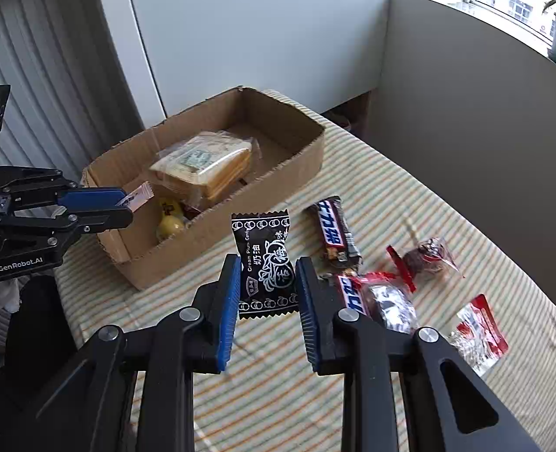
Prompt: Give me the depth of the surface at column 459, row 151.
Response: That's 60.5 centimetres.

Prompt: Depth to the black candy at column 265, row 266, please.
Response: Depth: 12.1 centimetres.

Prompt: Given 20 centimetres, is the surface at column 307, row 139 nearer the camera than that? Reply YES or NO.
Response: NO

